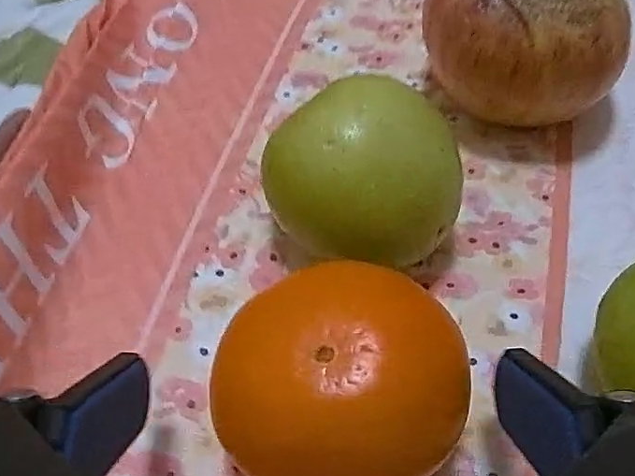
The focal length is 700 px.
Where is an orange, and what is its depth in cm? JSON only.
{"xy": [343, 370], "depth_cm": 13.9}
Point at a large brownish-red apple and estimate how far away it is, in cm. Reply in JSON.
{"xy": [525, 11], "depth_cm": 19.9}
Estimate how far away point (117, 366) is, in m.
0.129
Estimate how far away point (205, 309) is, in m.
0.199
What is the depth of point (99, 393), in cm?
11.9
